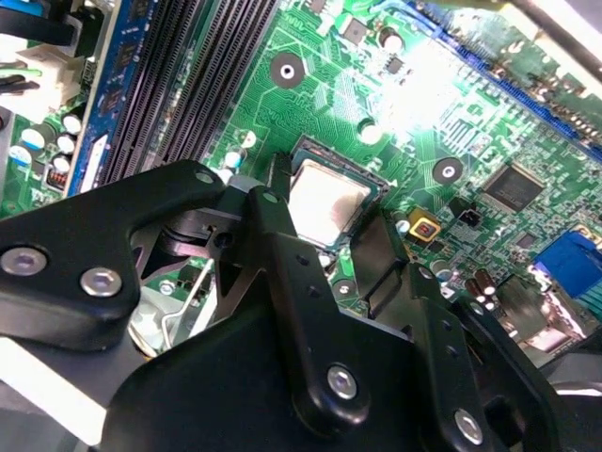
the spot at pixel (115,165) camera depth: 14.4 cm
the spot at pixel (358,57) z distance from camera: 12.9 cm
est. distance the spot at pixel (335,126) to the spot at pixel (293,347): 9.7 cm
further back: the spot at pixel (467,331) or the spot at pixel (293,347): The spot at pixel (467,331)
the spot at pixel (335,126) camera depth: 14.2 cm
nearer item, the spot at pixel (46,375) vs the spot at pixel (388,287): The spot at pixel (46,375)
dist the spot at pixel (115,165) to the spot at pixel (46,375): 10.3 cm
